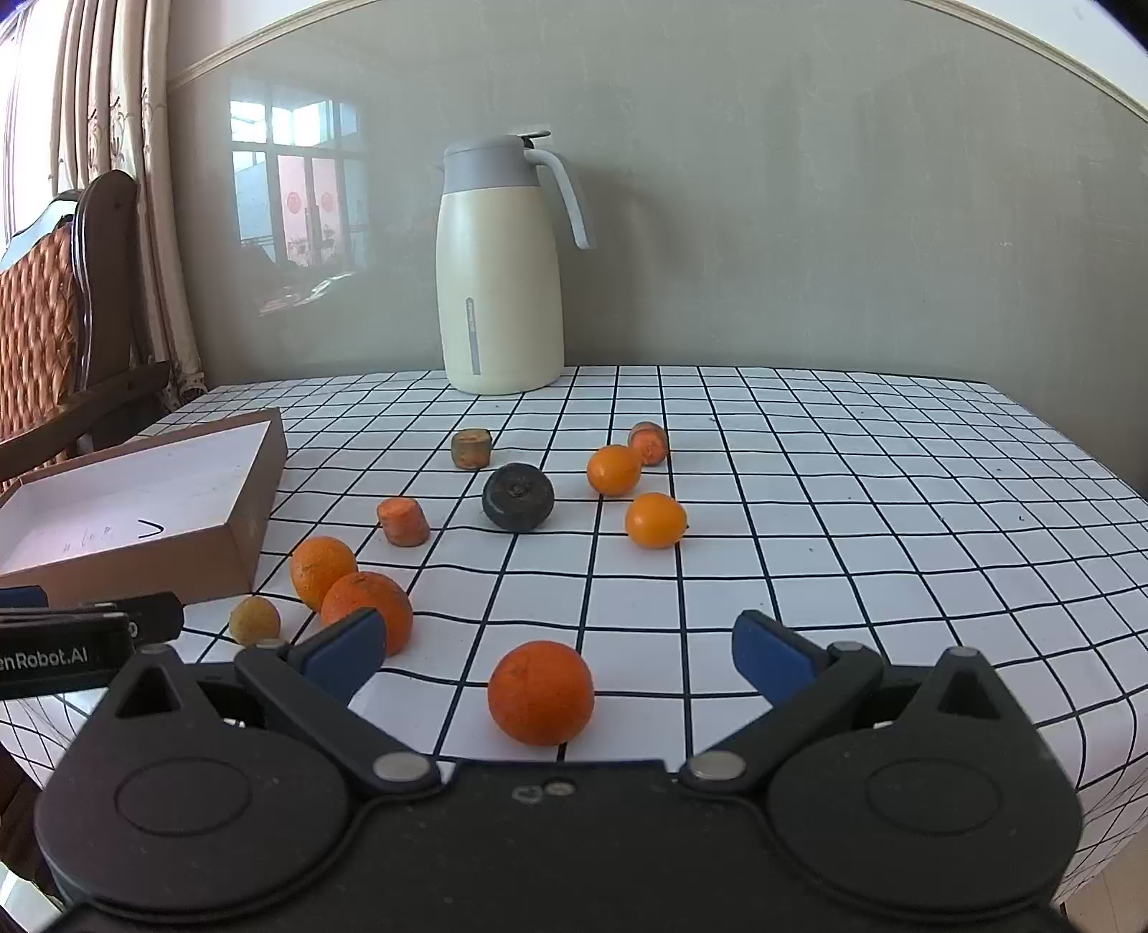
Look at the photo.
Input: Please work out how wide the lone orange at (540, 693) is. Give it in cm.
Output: I'd put it at 3.8 cm.
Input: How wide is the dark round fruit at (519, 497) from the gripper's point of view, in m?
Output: 0.043 m wide.
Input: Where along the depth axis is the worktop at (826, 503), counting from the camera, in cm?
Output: Looks like 32.7 cm.
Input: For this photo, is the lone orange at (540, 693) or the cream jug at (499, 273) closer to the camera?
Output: The closer one is the lone orange.
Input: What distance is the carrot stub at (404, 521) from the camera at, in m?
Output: 0.301 m from the camera.
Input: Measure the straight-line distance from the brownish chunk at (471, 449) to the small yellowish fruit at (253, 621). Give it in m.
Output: Close to 0.209 m.
